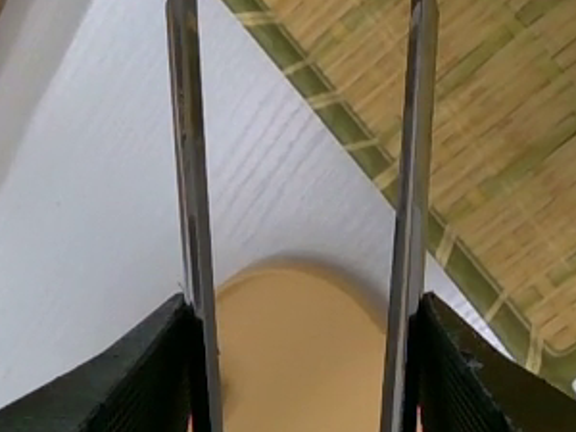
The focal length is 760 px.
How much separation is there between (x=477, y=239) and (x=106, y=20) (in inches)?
5.88

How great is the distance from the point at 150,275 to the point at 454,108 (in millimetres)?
131

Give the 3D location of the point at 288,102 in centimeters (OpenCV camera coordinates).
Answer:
(0.1, -3.8, 25.5)

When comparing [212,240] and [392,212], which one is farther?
[212,240]

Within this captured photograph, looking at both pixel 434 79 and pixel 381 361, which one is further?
pixel 381 361

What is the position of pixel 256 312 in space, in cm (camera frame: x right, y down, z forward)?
(-1.1, 3.4, 27.3)

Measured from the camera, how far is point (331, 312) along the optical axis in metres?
0.264

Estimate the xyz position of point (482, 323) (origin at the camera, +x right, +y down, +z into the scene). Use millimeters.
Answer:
(63, 35, 241)

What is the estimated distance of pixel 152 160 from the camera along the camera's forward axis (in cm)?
27.7

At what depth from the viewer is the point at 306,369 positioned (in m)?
0.273

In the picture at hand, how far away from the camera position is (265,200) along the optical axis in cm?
26.7

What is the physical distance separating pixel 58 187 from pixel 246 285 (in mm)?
85

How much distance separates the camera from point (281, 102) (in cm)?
25.6

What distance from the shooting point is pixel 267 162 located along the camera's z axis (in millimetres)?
263

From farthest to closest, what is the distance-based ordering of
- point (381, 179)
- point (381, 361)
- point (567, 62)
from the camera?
1. point (381, 361)
2. point (381, 179)
3. point (567, 62)

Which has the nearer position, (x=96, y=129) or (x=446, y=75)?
(x=446, y=75)

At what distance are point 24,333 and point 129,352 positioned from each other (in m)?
0.224

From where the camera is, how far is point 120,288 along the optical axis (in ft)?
0.971

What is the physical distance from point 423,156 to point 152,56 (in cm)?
10.2

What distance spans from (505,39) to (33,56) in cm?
17.0

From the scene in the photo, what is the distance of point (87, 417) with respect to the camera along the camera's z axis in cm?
8.7

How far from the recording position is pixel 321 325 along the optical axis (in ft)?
0.875

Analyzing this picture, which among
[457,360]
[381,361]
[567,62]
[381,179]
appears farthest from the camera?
[381,361]
